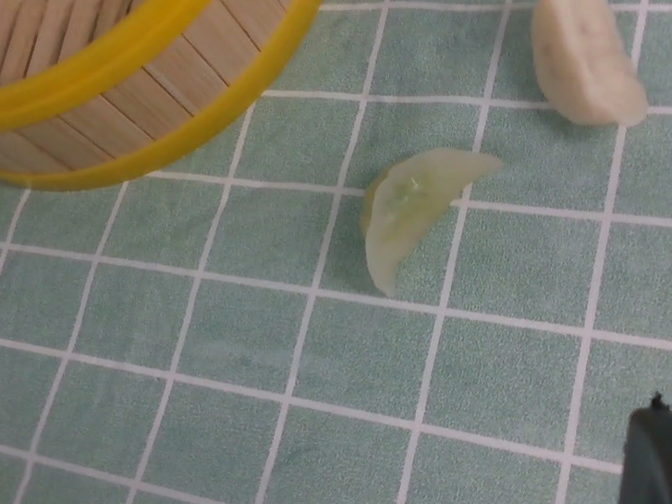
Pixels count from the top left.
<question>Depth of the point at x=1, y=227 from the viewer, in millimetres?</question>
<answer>365 millimetres</answer>
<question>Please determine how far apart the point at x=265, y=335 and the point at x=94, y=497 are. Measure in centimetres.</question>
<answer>8.5 centimetres</answer>
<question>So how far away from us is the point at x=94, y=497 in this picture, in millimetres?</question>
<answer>304 millimetres</answer>
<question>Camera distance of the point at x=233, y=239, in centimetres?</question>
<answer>32.2 centimetres</answer>
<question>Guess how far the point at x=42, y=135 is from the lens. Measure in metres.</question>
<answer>0.316 metres</answer>
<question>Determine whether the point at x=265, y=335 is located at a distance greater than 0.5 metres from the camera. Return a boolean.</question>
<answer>false</answer>
